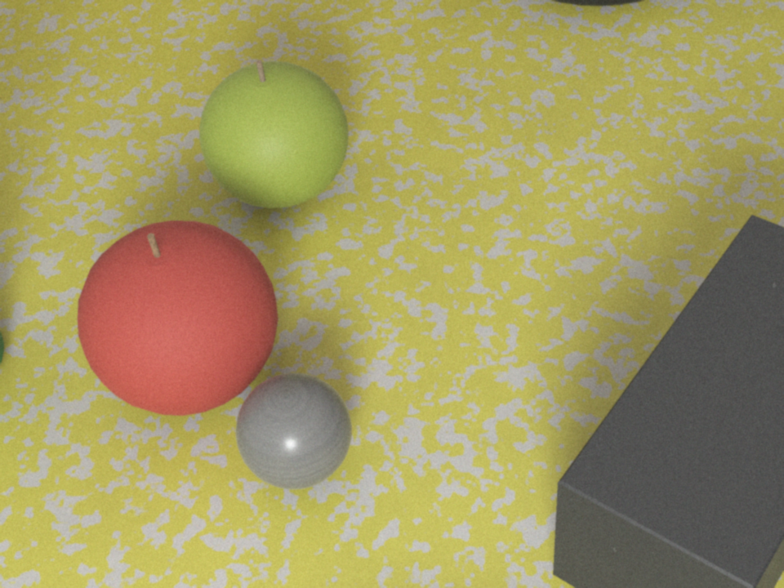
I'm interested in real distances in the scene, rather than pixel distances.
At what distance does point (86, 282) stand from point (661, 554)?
0.229 metres

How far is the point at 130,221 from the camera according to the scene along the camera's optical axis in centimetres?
52.9

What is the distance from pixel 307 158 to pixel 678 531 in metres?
0.236

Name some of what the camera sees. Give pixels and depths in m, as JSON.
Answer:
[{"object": "ball", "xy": [293, 430], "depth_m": 0.395}]

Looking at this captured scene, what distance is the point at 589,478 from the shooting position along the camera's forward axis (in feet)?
1.136

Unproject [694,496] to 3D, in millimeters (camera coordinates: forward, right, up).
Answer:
(339, 91, -61)

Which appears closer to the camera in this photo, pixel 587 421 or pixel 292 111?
pixel 587 421

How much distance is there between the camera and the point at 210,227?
1.421ft

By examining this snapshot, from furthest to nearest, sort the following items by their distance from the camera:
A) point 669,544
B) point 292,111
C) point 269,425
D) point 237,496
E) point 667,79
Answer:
point 667,79
point 292,111
point 237,496
point 269,425
point 669,544

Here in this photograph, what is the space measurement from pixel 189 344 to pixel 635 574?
172 millimetres

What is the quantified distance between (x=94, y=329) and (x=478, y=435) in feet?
0.492

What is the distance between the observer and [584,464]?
0.350 m

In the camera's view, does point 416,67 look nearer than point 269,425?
No

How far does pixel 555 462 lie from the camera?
42.3cm

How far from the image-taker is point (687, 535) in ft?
1.085

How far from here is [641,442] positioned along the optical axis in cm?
35.3

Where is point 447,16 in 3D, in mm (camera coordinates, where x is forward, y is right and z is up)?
(616, 30, 152)

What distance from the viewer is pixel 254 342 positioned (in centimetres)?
42.0
